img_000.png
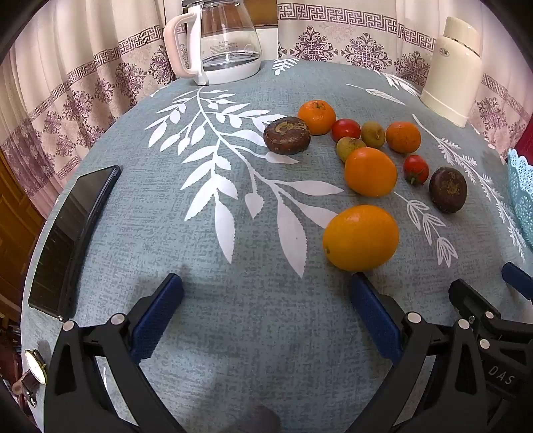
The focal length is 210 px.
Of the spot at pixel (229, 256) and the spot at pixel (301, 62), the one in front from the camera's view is the spot at pixel (229, 256).
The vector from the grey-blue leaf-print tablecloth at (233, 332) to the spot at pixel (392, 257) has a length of 11 cm.
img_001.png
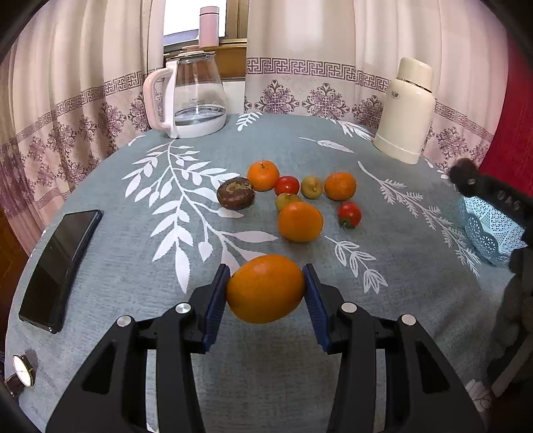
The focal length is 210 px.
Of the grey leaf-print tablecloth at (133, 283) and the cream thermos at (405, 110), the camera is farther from the cream thermos.
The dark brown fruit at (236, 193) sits 21 cm from the camera.
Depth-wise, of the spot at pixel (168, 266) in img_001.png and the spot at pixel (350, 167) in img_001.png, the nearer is the spot at pixel (168, 266) in img_001.png.
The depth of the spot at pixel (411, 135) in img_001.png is 34 cm.
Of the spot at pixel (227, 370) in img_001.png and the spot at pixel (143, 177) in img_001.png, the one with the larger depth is the spot at pixel (143, 177) in img_001.png.
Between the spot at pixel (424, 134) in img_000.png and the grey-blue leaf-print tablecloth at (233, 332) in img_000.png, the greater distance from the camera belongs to the spot at pixel (424, 134) in img_000.png.
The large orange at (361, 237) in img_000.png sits 9 cm from the camera.
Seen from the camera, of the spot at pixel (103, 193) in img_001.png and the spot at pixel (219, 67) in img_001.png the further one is the spot at pixel (219, 67) in img_001.png.
